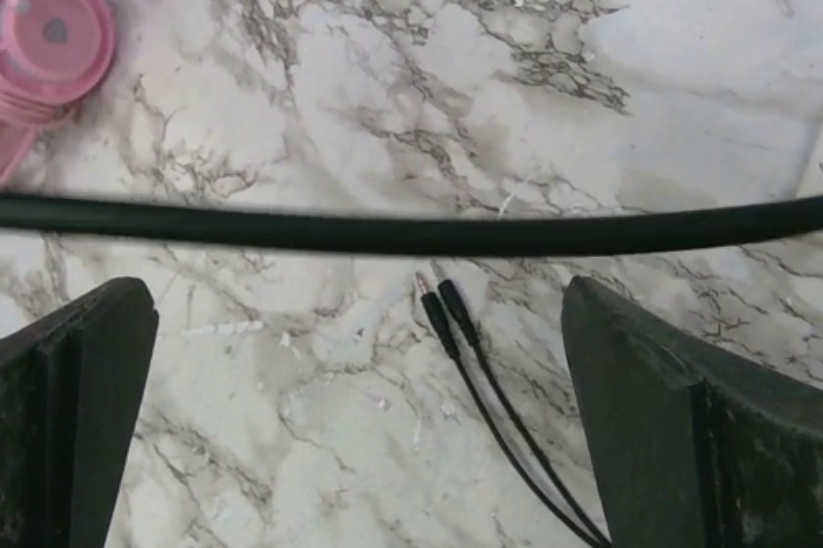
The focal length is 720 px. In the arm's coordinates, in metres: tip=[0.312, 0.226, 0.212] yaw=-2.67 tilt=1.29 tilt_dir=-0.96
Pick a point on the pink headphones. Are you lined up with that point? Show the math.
Pink headphones: at (17, 38)
Where the gripper would land if lowered vertically: (570, 396)
Gap right in the picture ≈ -0.314 m
Gap up in the picture ≈ 0.238 m
Picture right, in the arm's axes = (cos(yaw), sin(yaw)) = (cos(-2.67), sin(-2.67)) = (-0.891, -0.454)
Picture up, in the arm's axes = (-sin(yaw), cos(yaw)) = (0.454, -0.891)
Move = gap right × picture right + gap up × picture up = -0.314 × (-0.891, -0.454) + 0.238 × (0.454, -0.891) = (0.388, -0.070) m
Goal = tip + move = (0.312, 0.226) + (0.388, -0.070) = (0.700, 0.156) m
Distance to move = √(0.388² + (-0.070)²) = 0.394 m
Lined up (within 0.02 m)? 0.394 ≥ 0.02, so no
